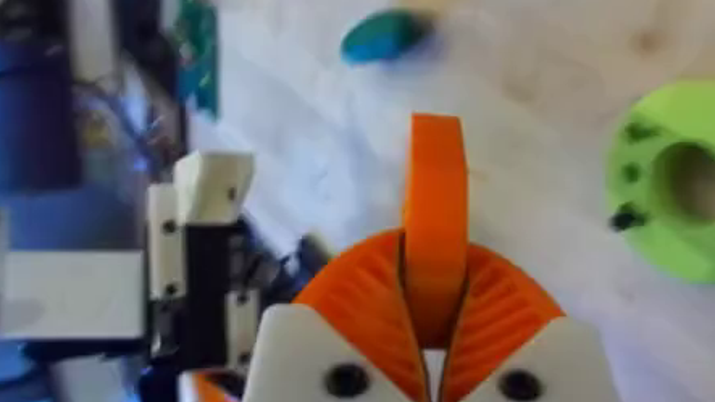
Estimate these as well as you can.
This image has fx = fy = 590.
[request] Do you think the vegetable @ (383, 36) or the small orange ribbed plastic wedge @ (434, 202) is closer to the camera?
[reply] the small orange ribbed plastic wedge
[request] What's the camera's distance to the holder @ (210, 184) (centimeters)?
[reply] about 36.8 centimeters
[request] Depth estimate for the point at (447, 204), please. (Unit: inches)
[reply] about 6.2 inches
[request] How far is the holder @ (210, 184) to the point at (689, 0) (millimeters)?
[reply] about 274 millimeters
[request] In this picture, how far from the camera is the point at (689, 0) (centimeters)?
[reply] about 24.8 centimeters
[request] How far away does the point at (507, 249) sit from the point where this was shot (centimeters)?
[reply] about 37.1 centimeters
